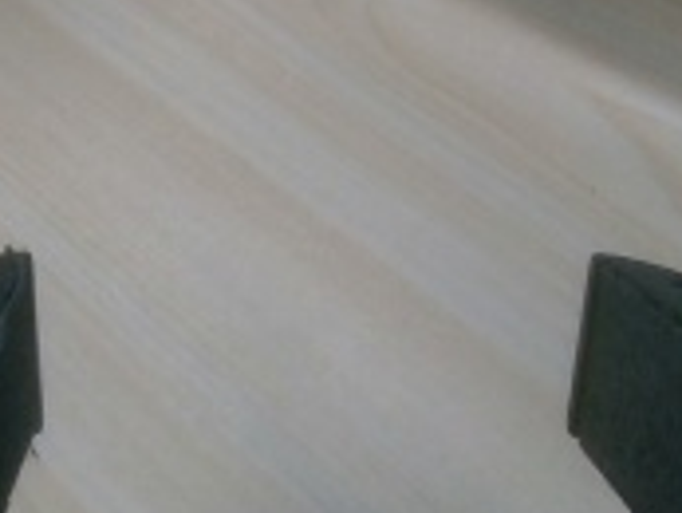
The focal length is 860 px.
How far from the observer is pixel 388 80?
0.726ft

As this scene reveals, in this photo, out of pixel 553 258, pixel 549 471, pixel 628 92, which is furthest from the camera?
pixel 628 92

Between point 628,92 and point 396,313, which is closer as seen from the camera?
point 396,313

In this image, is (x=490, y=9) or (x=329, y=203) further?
(x=490, y=9)

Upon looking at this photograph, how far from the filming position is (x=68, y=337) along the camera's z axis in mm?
183

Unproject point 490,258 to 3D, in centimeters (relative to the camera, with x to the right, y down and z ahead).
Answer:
(3.2, 0.0, 19.1)

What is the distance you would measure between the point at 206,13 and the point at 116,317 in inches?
3.88

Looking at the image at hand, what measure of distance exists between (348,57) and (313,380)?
0.093 m

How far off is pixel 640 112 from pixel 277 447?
11.8 cm

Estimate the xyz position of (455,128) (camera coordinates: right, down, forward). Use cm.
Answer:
(2.7, -3.1, 21.2)

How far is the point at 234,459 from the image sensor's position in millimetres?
167

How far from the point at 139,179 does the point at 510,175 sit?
88mm

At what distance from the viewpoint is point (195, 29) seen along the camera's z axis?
0.770ft

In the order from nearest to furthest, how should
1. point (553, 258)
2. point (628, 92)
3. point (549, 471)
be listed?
point (549, 471) < point (553, 258) < point (628, 92)

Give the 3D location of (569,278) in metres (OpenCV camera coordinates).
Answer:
(0.047, 0.005, 0.189)

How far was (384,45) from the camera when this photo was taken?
0.750 ft

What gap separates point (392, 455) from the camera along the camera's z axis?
0.548 ft

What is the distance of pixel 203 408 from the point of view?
0.568 ft

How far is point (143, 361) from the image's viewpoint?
7.05 inches

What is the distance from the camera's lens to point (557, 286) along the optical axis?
0.187 meters

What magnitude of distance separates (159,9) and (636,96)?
5.05 inches

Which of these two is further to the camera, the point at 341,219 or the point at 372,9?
the point at 372,9
